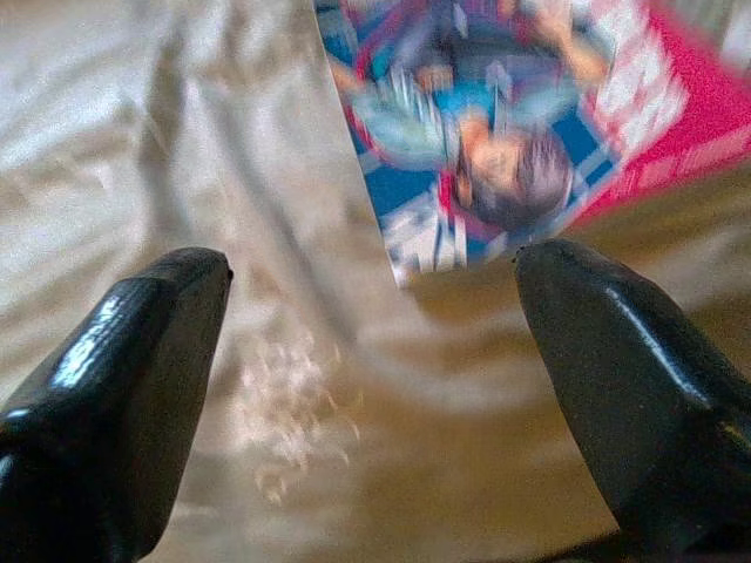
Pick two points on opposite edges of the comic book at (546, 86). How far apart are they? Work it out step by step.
Physical size: about 13.8 cm
Edges: (355, 145), (701, 39)
Size in the image = sqrt((701 - 355)^2 + (145 - 39)^2) = 362 px
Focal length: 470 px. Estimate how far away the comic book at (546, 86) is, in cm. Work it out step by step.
Depth = focal length * physical size / size in the image = 470 * 13.8 / 362 = 17.9 cm
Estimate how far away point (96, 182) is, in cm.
26.5
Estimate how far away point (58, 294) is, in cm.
22.7
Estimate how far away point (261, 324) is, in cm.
18.5
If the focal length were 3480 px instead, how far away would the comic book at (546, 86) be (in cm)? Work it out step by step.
Depth = focal length * physical size / size in the image = 3480 * 13.8 / 362 = 132.7 cm
